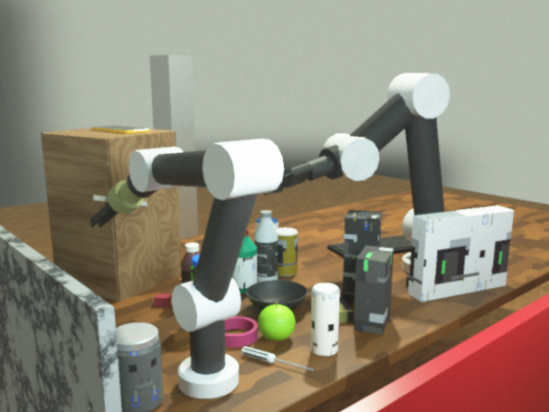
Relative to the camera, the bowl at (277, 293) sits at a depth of 1.31 metres.
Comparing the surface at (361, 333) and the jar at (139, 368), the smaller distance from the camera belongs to the jar at (139, 368).
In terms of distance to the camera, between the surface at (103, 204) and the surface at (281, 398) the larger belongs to the surface at (103, 204).
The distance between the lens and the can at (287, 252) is 1.45 metres.
